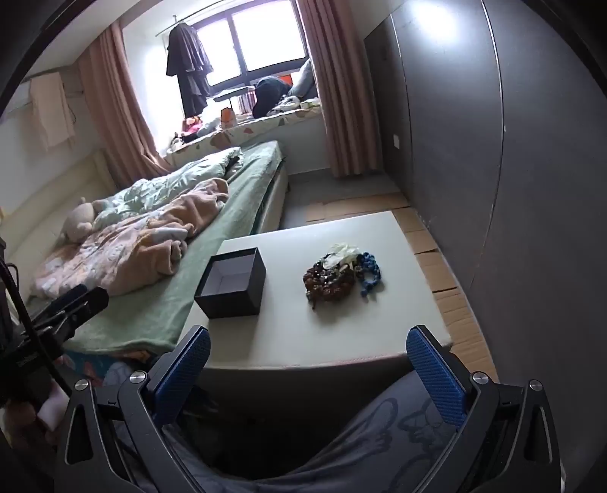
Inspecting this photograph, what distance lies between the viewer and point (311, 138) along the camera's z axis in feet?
5.67

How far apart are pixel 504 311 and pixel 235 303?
0.73m

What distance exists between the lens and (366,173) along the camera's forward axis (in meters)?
1.85

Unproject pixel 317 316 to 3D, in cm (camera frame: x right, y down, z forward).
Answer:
(1.5, 8.5, 35.0)

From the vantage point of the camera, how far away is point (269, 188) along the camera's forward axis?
4.144 ft

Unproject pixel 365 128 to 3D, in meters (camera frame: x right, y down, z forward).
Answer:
(0.445, -1.013, 1.544)

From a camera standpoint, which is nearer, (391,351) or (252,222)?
(391,351)

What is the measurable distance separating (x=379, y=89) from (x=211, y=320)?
1.76 m

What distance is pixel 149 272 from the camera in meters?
0.50

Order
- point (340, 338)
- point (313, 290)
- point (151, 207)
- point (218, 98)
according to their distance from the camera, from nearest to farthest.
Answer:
point (340, 338) → point (313, 290) → point (151, 207) → point (218, 98)

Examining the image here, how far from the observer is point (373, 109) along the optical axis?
1.48 meters

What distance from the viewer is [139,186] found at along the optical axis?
3.907ft

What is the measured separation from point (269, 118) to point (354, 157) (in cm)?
75.9

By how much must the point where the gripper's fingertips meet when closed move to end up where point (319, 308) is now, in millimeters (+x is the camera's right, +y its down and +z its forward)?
(18, 38, 234)

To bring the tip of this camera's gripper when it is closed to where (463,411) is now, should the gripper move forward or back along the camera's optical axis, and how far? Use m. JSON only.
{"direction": "back", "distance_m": 0.078}

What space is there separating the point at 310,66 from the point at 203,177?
1.51m

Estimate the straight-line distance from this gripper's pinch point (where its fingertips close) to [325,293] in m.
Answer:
0.22

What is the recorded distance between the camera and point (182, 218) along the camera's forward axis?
671 mm

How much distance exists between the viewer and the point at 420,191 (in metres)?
1.14

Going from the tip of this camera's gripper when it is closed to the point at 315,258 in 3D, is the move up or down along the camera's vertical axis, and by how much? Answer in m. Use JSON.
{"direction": "up", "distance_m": 0.042}

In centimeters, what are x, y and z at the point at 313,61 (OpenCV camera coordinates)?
(4.7, -138.8, 118.9)

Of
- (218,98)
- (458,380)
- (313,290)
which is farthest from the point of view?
(218,98)

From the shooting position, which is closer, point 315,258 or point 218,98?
point 315,258

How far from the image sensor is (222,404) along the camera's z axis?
1.401 ft

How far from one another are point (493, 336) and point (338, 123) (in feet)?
5.31

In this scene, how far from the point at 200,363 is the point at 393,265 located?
1.193ft

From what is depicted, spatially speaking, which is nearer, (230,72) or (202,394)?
(202,394)
